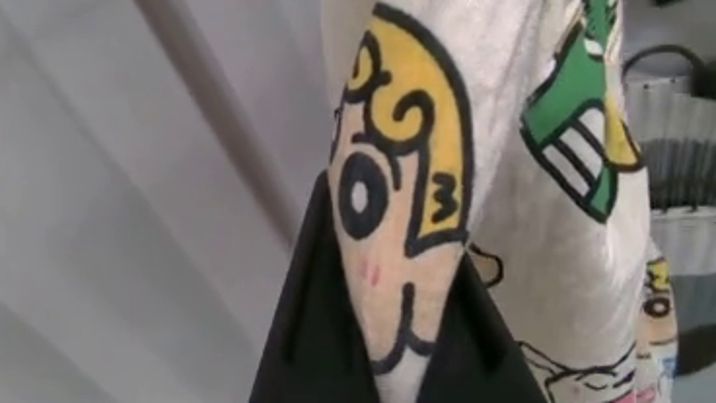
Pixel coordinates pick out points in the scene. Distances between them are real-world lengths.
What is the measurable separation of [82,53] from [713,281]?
976mm

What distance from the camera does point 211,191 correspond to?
1081mm

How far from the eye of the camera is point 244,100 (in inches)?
41.57

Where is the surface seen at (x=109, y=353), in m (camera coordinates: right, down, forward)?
(-0.427, 0.261, 1.057)

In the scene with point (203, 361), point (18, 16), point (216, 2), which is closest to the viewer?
point (18, 16)

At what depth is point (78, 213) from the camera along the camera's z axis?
927 mm

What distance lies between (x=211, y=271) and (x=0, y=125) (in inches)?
17.83

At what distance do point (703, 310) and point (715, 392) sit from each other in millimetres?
231

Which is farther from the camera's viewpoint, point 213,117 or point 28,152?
point 213,117

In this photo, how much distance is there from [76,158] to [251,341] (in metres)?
0.532

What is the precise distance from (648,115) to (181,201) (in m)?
0.825

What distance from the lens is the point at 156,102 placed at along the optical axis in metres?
0.952

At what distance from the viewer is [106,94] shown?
89.3 centimetres

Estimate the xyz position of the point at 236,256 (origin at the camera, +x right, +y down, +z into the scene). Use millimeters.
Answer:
(-229, 102, 1169)

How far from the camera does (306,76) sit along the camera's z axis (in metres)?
1.115

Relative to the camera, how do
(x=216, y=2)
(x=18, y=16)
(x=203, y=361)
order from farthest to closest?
(x=203, y=361), (x=216, y=2), (x=18, y=16)

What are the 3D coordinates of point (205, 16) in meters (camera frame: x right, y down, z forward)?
(-0.236, -0.284, 0.953)

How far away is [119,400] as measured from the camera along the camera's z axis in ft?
3.661

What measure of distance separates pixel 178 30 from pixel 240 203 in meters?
0.334

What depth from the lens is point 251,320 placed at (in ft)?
4.105

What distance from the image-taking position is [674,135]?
1.174m

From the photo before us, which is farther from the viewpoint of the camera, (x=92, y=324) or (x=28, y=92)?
(x=92, y=324)

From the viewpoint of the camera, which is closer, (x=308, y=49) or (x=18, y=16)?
(x=18, y=16)
